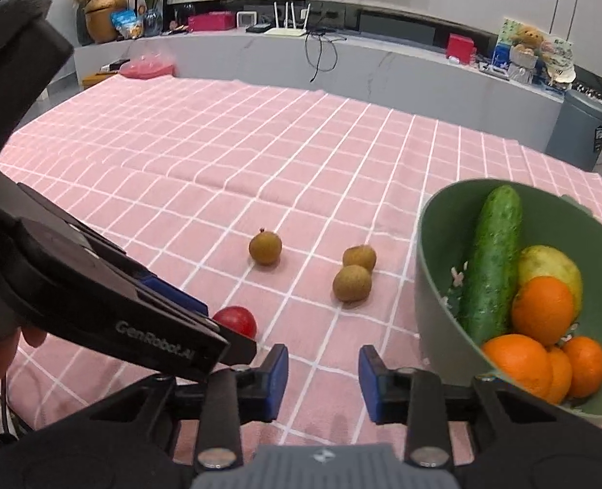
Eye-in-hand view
Which one is farther, camera-wise: the yellow-green fruit located at <555, 266> or pixel <540, 27>? Use a full sentence.
Answer:
Checking the yellow-green fruit located at <555, 266> against pixel <540, 27>, the farther from the camera turns out to be pixel <540, 27>.
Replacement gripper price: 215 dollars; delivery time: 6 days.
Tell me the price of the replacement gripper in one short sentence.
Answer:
The replacement gripper costs 215 dollars.
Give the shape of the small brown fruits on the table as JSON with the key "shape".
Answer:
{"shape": "round"}
How much more depth does pixel <57, 25> have than pixel <439, 228> in millimetres? Use a full sentence.
Answer:
Relative to pixel <439, 228>, pixel <57, 25> is further back by 1618 millimeters.
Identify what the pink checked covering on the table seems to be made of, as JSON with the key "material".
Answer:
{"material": "fabric"}
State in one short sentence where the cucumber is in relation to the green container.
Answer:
The cucumber is in the green container.
How far is pixel <540, 27> from pixel <201, 17> in millimetres? Use a full sentence.
Answer:
The straight-line distance between pixel <540, 27> and pixel <201, 17> is 1845 millimeters.
If you stretched a string from the yellow-green fruit located at <555, 266> straight to pixel <57, 25>, how long would it be in millimetres? Use a full sentence.
Answer:
The real-world distance between the yellow-green fruit located at <555, 266> and pixel <57, 25> is approximately 3079 millimeters.
